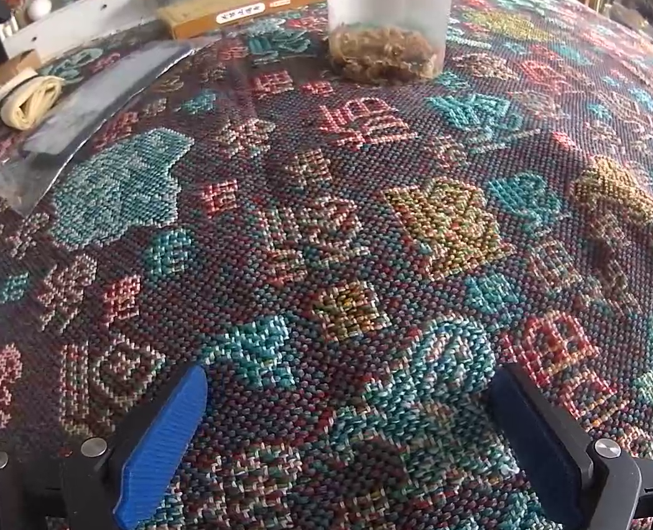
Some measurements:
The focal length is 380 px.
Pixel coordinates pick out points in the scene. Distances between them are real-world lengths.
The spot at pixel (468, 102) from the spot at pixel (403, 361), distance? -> 17 cm or so.
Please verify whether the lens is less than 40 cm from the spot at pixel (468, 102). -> Yes
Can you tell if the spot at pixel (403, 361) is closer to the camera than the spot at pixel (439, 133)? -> Yes
